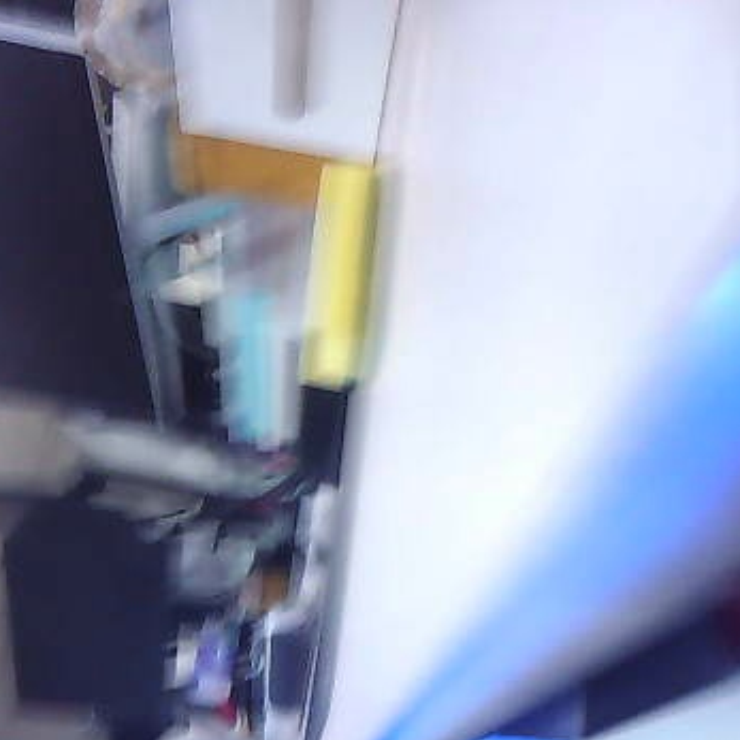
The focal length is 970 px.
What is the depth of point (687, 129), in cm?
6.6
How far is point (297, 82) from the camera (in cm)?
57.8
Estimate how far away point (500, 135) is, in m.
0.162
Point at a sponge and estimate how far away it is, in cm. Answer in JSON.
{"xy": [342, 269], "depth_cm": 50.7}
